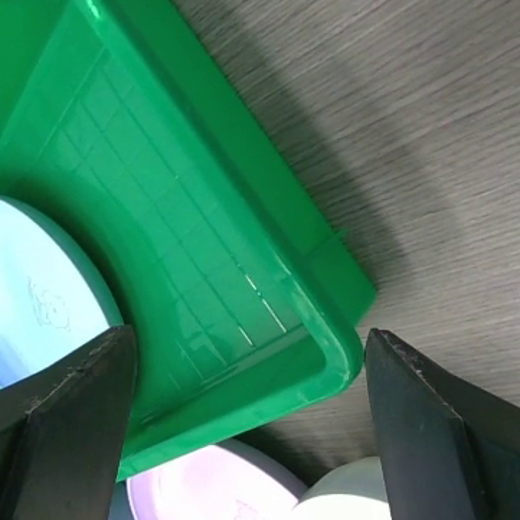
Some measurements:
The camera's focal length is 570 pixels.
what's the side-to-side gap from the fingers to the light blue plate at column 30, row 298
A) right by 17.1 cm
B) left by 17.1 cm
B
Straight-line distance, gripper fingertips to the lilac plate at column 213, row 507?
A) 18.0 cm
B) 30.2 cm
B
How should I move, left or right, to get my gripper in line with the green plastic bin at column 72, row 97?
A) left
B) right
A
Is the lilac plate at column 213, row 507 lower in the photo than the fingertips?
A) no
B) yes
B
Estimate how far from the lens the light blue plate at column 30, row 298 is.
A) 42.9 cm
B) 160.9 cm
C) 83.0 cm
A
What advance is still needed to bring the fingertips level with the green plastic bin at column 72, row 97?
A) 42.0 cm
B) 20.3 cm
B
